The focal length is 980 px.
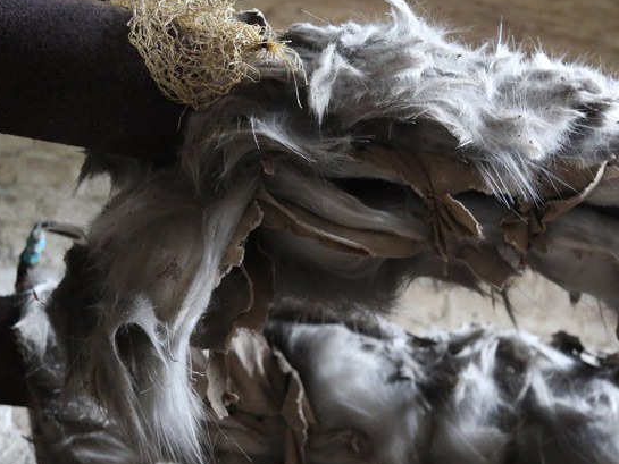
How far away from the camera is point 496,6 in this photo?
9.73 feet

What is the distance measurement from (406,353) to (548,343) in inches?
11.1

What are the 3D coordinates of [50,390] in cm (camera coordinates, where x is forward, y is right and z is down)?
(128, -34, 21)

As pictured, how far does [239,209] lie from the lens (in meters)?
1.00

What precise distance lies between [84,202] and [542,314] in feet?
3.46

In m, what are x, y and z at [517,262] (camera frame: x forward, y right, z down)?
(1.13, 0.24, 0.04)

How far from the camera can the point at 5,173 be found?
2070 millimetres

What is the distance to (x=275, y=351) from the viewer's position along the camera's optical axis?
139 cm

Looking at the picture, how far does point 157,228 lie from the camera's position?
1.03 metres

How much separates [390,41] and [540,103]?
0.17 m

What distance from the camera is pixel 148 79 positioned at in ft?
3.38

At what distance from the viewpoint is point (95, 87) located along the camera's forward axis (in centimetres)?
102

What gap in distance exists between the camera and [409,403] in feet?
4.69

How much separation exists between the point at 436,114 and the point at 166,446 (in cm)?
46

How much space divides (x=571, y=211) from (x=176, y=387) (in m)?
0.47

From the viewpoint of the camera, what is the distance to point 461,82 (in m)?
1.02

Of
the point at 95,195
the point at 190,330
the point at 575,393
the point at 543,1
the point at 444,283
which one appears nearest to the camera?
the point at 190,330

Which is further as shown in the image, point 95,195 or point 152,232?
point 95,195

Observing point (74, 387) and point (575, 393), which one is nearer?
point (74, 387)

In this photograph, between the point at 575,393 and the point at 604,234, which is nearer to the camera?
the point at 604,234

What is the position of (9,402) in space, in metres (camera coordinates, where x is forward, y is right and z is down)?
(1.29, -0.39, 0.22)

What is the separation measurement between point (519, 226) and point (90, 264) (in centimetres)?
47

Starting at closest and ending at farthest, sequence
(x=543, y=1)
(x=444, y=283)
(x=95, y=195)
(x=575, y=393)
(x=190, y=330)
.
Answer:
1. (x=190, y=330)
2. (x=444, y=283)
3. (x=575, y=393)
4. (x=95, y=195)
5. (x=543, y=1)
